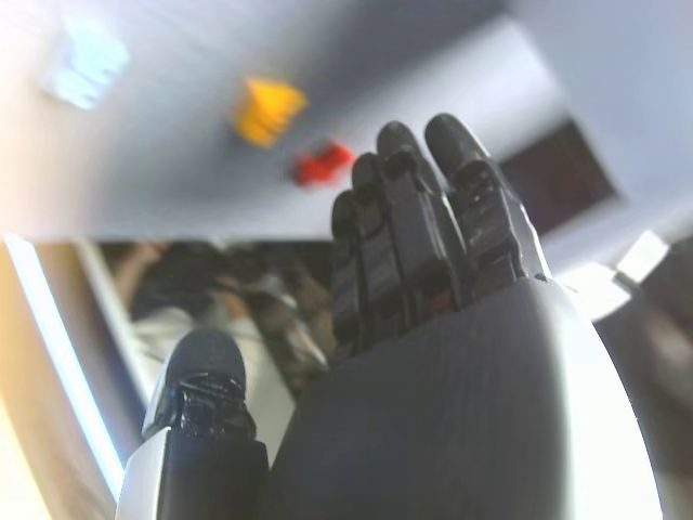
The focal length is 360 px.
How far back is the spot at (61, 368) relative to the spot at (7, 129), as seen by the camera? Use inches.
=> Approximately 9.6 inches.
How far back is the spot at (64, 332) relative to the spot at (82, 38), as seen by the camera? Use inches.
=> Approximately 11.3 inches.
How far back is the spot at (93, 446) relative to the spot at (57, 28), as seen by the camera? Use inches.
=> Approximately 10.5 inches.
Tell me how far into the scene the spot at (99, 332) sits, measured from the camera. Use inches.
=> Depth: 17.9 inches.
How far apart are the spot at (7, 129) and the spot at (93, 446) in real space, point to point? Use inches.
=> They're about 15.0 inches apart.
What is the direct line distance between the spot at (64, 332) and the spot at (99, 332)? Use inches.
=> roughly 1.5 inches
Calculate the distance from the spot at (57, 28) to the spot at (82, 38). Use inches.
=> The distance is about 0.3 inches.
